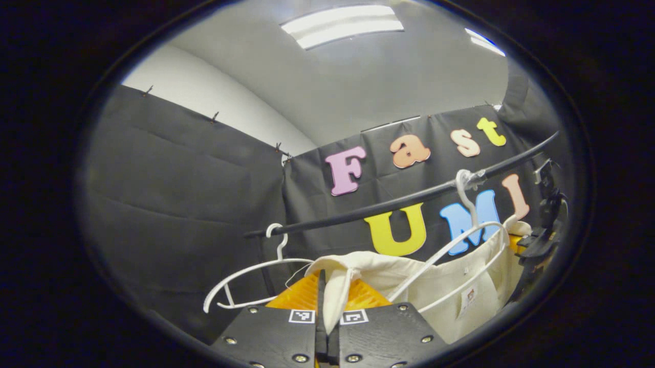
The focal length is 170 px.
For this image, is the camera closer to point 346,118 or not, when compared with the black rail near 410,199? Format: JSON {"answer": false}
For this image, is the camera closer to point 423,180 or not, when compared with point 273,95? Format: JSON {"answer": true}
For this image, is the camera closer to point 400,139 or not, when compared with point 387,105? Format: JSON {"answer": true}
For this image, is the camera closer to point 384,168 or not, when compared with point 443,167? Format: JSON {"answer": false}
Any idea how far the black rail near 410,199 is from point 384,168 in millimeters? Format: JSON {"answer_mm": 780}
